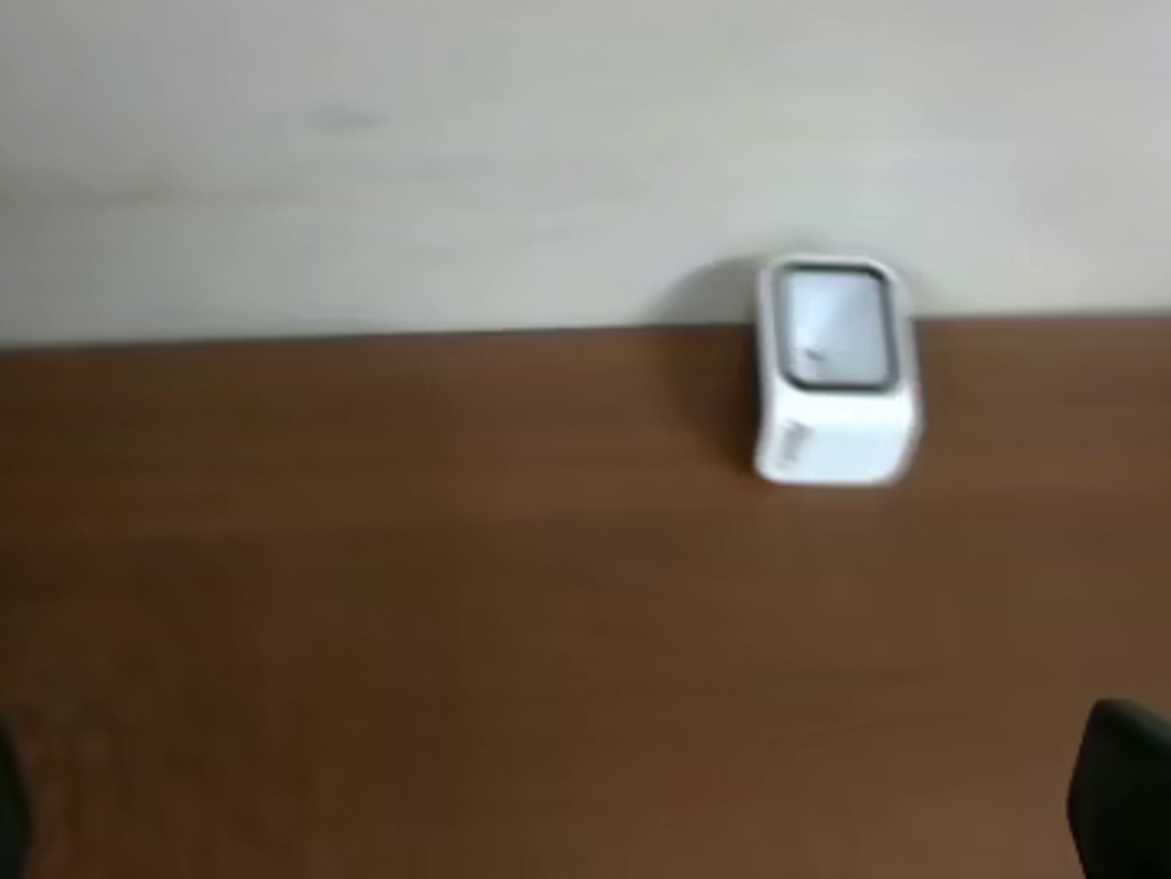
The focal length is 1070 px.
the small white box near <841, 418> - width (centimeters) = 10
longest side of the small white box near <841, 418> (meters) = 0.14
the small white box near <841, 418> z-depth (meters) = 0.62
